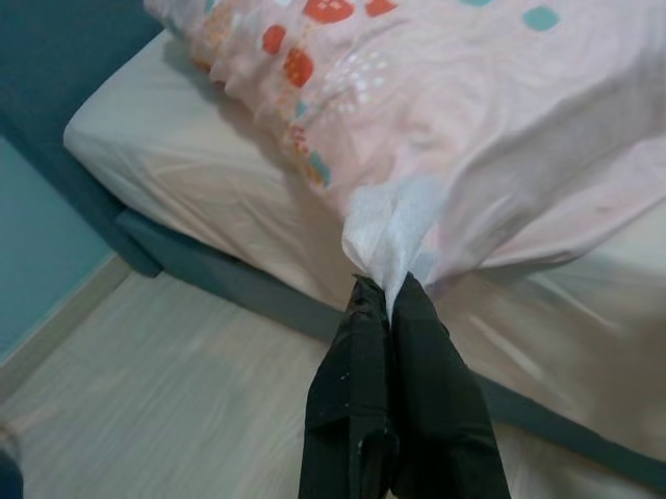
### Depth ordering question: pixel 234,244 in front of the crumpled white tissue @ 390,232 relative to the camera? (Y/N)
N

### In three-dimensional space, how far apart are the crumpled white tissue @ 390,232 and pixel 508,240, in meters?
0.235 meters

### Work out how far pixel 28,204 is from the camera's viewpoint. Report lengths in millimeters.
779 millimeters

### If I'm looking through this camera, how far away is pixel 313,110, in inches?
12.5 inches

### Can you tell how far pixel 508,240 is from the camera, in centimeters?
30.5 centimeters

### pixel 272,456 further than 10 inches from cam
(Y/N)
Y

